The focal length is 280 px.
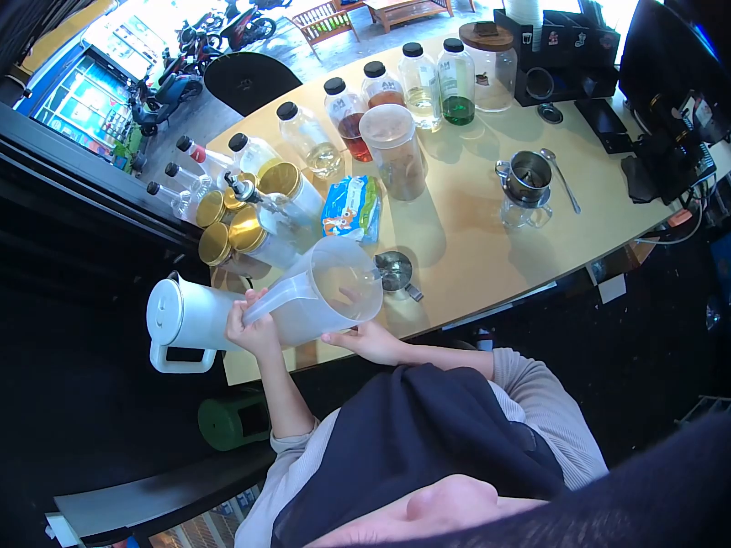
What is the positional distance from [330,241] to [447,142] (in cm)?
40.9

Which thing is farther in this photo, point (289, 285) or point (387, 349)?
point (387, 349)

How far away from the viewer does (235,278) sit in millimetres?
682

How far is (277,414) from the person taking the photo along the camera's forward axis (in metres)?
0.409

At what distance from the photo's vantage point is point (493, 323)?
1.337 m

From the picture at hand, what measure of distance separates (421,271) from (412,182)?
18.1 centimetres

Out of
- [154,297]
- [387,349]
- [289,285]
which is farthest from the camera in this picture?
[154,297]

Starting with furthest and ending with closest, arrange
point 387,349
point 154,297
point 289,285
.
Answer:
point 154,297, point 387,349, point 289,285

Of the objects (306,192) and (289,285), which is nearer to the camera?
(289,285)

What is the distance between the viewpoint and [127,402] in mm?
996

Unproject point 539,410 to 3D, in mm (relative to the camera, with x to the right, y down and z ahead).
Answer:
(211, 160, 260)

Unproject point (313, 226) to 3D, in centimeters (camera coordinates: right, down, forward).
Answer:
(-10.9, -10.1, 58.0)

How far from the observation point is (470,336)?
4.524 ft

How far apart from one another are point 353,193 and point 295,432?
464 mm

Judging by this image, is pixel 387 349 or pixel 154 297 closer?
pixel 387 349

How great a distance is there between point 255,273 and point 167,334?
280 millimetres

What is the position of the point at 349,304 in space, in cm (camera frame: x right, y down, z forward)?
(-2.6, 4.9, 45.3)

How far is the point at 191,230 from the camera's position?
2.046 ft

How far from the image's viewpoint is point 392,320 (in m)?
0.542

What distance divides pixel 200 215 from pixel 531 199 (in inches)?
26.24

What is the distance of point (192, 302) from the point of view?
0.433m

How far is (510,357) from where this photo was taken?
384 mm

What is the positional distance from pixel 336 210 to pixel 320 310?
11.06 inches
